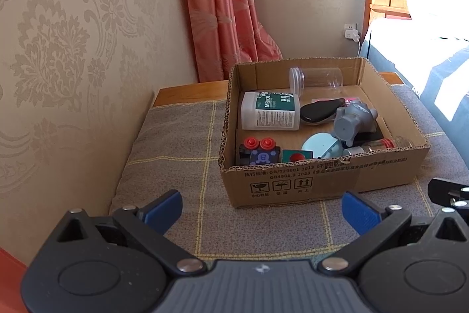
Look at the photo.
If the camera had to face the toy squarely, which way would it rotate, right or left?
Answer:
Right
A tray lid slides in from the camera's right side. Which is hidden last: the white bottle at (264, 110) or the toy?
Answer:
The white bottle
